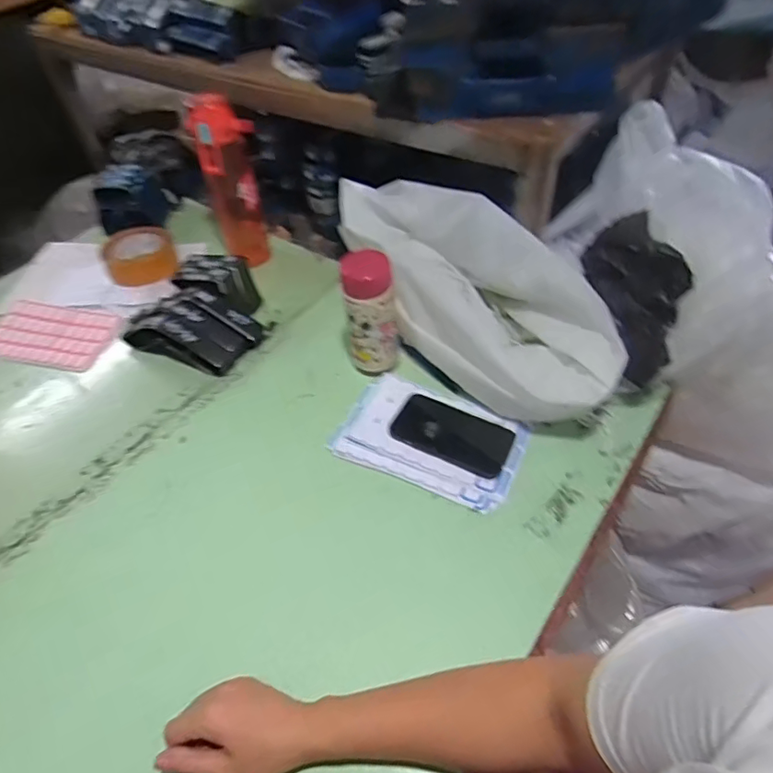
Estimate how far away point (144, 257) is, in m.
0.915
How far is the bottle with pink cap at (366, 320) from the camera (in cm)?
69.1
